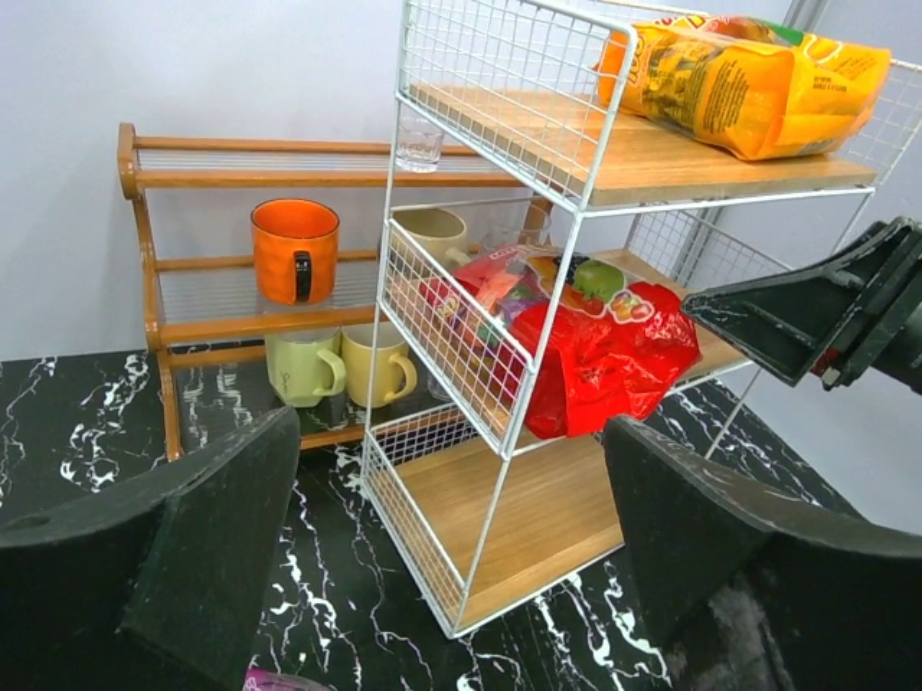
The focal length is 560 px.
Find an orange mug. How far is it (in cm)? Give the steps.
Position in the image: (293, 281)
Endpoints: (254, 251), (336, 251)
Apparent span = 336 − 254 = 82 px
Physical span ≈ 8.0 cm
Distance from the camera = focal length × physical span / apparent span = 560 × 8.0 / 82 = 54.6 cm
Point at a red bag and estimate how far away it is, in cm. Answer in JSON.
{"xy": [623, 344], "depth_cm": 37.0}
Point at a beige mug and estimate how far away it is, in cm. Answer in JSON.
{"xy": [395, 367], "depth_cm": 64.3}
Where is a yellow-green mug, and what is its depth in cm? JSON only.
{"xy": [306, 366], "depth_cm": 61.3}
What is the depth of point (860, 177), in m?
0.395
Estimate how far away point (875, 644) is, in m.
0.058
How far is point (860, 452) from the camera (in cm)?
74.5
